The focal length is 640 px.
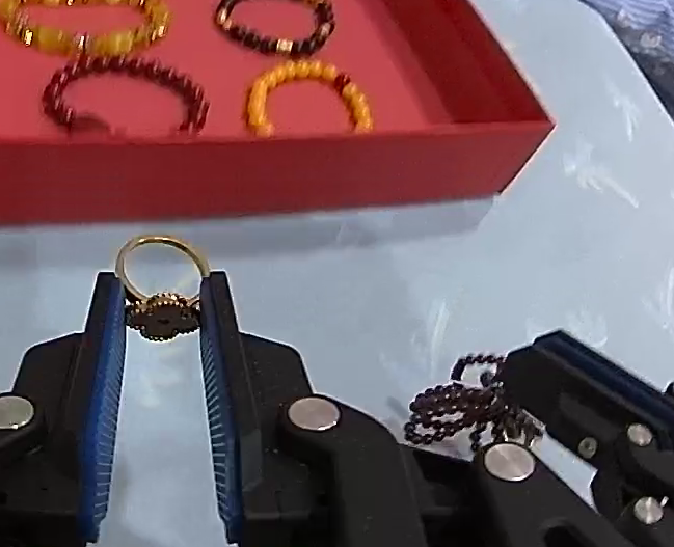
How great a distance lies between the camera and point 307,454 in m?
0.081

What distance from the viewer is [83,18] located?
0.873 ft

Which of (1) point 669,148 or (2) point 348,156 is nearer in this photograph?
(2) point 348,156

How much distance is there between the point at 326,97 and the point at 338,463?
0.244m

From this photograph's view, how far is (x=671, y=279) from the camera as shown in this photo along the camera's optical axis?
329 millimetres

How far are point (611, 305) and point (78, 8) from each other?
0.300 metres

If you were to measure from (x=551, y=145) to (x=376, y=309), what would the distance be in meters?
0.166

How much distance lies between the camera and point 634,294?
0.310 metres

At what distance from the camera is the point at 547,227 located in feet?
1.015

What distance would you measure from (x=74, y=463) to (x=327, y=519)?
3.1 centimetres

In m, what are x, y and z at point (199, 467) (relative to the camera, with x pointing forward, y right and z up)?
(0.193, -0.040, -0.062)

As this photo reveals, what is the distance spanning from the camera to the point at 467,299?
268 millimetres

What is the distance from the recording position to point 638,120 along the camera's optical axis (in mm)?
405

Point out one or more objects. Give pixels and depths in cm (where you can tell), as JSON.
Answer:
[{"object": "red tray", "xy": [243, 167], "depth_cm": 21.2}, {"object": "gold ring", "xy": [160, 276]}]

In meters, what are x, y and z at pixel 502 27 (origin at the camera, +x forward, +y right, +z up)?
(0.397, 0.117, 0.155)

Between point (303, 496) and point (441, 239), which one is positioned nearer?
point (303, 496)

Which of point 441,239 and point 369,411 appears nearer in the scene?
point 369,411

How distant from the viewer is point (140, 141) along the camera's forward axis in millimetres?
183
